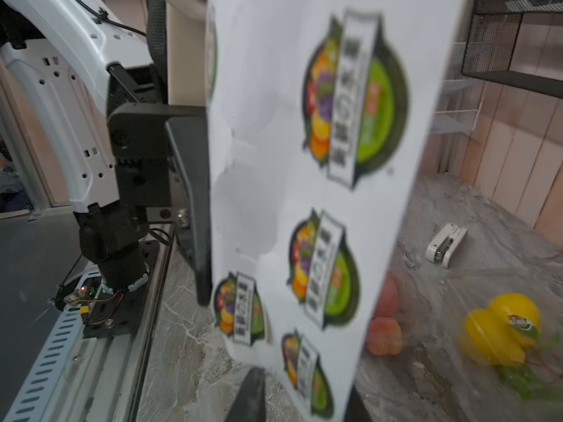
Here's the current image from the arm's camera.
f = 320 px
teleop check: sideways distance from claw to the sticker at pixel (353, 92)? Right: 8 millimeters.
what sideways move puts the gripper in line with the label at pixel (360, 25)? Right: 9 millimeters.
